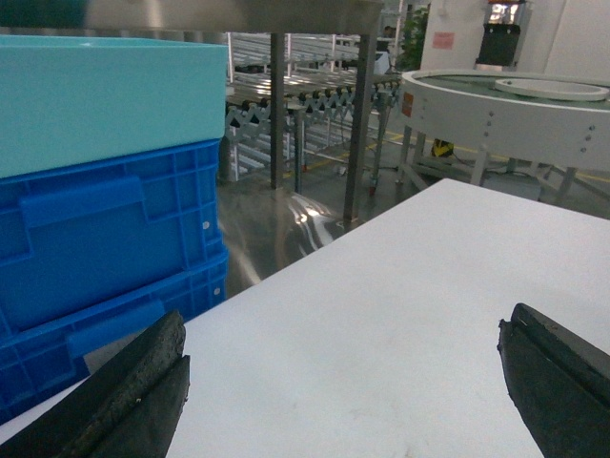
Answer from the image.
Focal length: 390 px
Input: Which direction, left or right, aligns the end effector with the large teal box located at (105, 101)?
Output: Left
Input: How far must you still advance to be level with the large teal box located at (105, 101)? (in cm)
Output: Approximately 29.2 centimetres
